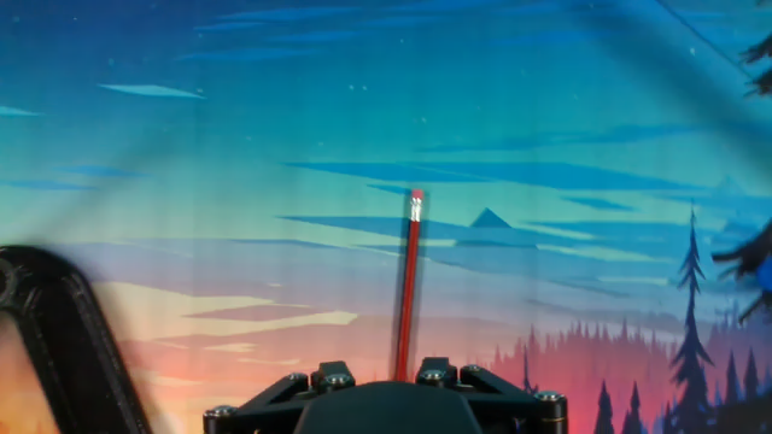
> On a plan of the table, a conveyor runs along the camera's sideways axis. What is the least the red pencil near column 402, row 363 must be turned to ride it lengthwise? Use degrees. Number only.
85
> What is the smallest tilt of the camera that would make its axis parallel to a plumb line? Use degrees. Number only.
2
